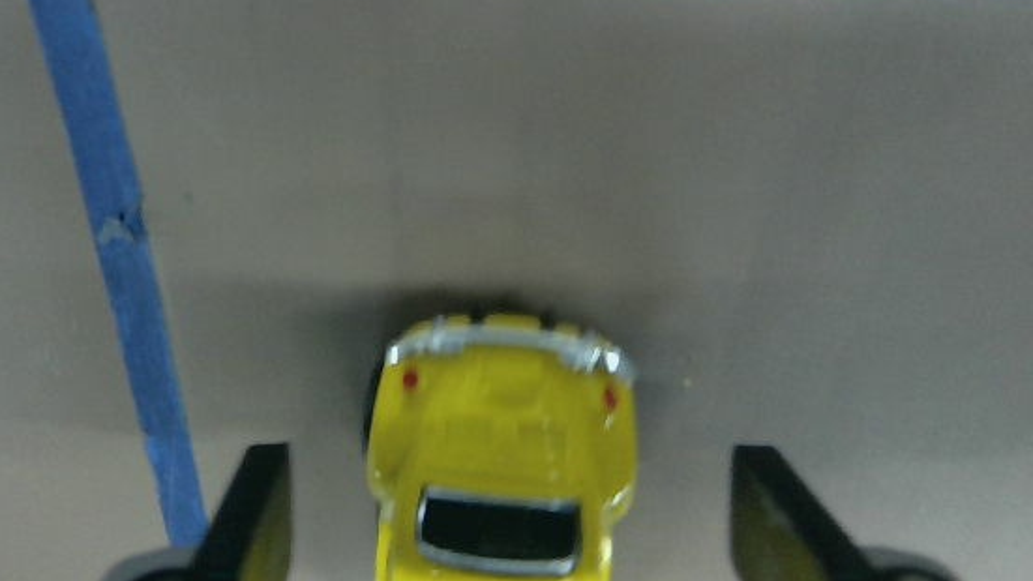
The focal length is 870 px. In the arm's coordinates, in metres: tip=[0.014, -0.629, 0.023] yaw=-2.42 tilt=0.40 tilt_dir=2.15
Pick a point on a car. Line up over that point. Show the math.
Car: pixel (501, 413)
Spot straight below the gripper: (505, 479)
Gap right in the picture ≈ -0.001 m
Gap up in the picture ≈ 0.019 m
Picture right, in the arm's axes = (cos(yaw), sin(yaw)) = (cos(-2.42), sin(-2.42)) = (-0.751, -0.661)
Picture up, in the arm's axes = (-sin(yaw), cos(yaw)) = (0.661, -0.751)
Move = gap right × picture right + gap up × picture up = -0.001 × (-0.751, -0.661) + 0.019 × (0.661, -0.751) = (0.013, -0.014) m
Goal = tip + move = (0.014, -0.629) + (0.013, -0.014) = (0.027, -0.643) m
Distance to move = √(0.013² + (-0.014)²) = 0.019 m
Lined up to begin with (within 0.02 m)? 0.019 < 0.02, so yes
